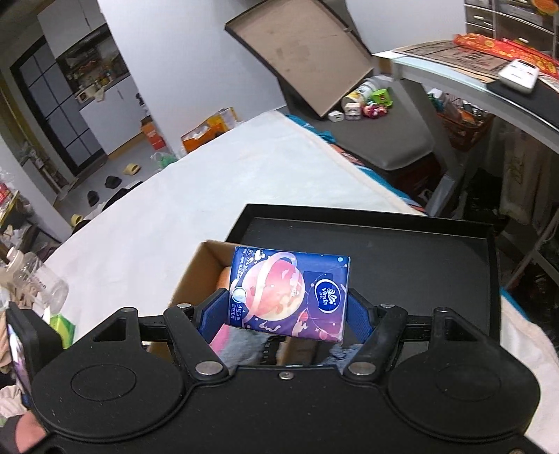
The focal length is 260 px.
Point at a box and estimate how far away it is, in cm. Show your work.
Position in the image: (282, 292)
Opposite edges: (284, 335), (292, 251)
Size in the image = √((292 - 284)² + (335 - 251)²) = 84 px
Physical size ≈ 4.2 cm
Distance from the camera = focal length · physical size / size in the image = 260 · 4.2 / 84 = 13.0 cm
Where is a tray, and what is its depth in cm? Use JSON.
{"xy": [420, 264], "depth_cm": 32.9}
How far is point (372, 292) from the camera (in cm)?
32.7
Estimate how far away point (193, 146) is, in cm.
134.5
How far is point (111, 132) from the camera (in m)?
2.17
